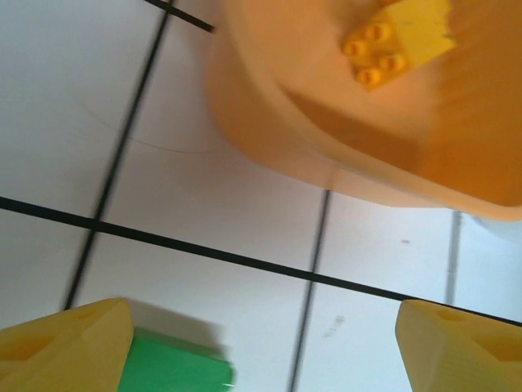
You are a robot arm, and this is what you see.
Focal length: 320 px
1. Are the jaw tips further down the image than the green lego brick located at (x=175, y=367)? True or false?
False.
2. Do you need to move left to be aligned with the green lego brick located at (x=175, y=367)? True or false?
True.
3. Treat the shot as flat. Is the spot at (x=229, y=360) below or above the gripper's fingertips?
The spot at (x=229, y=360) appears below the gripper's fingertips in the shot.
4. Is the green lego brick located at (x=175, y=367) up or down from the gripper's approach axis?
Move the gripper down.
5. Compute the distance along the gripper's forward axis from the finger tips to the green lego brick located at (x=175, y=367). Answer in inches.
0.4 in ahead.
